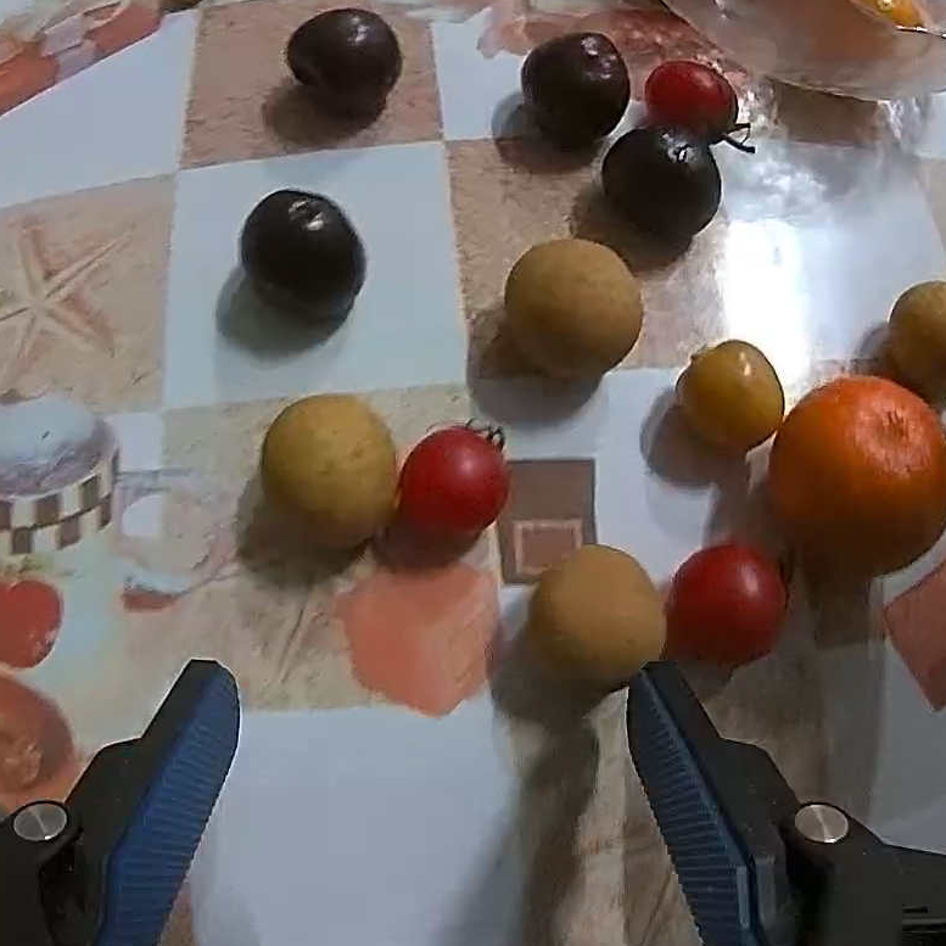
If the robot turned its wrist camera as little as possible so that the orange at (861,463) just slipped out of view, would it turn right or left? Left
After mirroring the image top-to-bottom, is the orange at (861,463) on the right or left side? Right
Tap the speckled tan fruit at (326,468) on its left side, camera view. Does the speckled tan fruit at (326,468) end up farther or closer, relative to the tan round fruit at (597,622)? Closer
